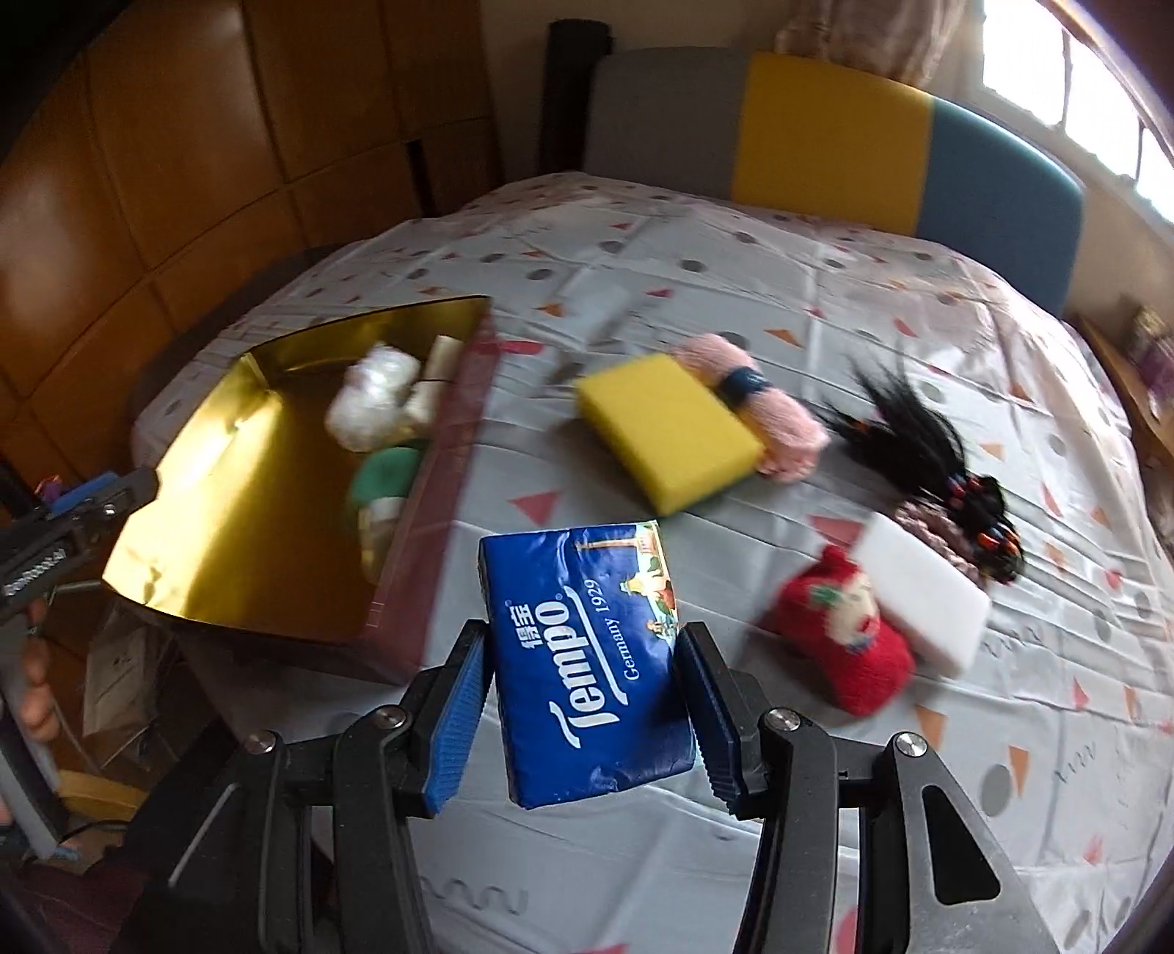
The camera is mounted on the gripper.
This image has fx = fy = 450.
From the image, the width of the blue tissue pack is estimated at 1.8in.
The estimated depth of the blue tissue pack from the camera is 4.4in.
